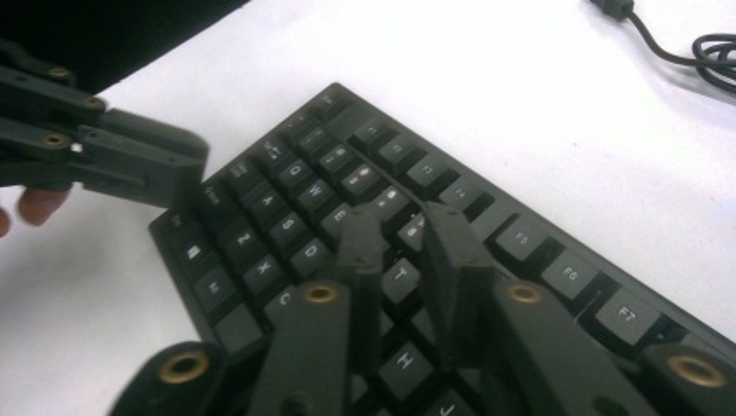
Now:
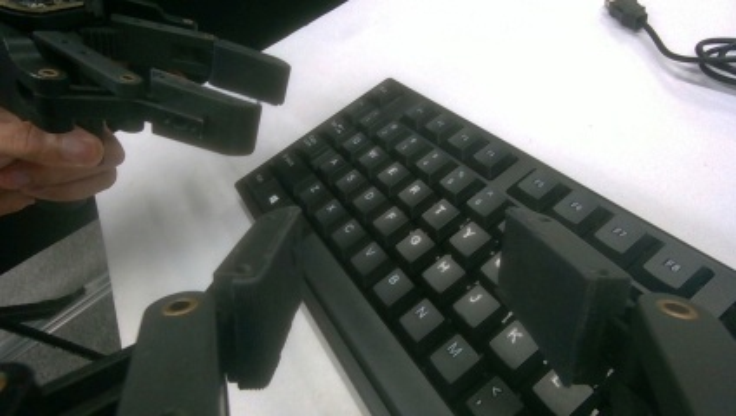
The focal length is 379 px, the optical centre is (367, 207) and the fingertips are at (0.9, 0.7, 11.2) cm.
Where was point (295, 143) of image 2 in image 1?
[221, 171]
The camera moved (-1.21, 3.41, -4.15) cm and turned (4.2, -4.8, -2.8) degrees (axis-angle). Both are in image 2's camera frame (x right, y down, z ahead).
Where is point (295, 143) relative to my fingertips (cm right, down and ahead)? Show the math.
Same point in image 1: (221, 171)
Lens distortion: small
Without the rotation = (221, 171) rotated by (-4.2, 4.8, 2.8) degrees = (258, 193)
Parallax in y = 193 − 143 = 50 px
Pixels from centre = 193 − 207 = -14 px
Depth = (focal length × move down − pixels from centre × move ahead) / parallax = (379 × 3.41 − (-14) × (-4.15)) / 50 = (1292.39 − 58.1) / 50 = 1234.29 / 50 = 24.7 cm
Right of the camera = (x − centre x) × depth / focal length = (295 − 367) × 24.7 / 379 = -4.7 cm
Down from the camera = (y − centre y) × depth / focal length = (143 − 207) × 24.7 / 379 = -4.2 cm
From the fingertips = (right, down, depth) − fingertips = (-4.7, -4.2, 24.7) − (0.9, 0.7, 11.2) = (-5.6, -4.9, 13.5) cm
Between the fingers? no
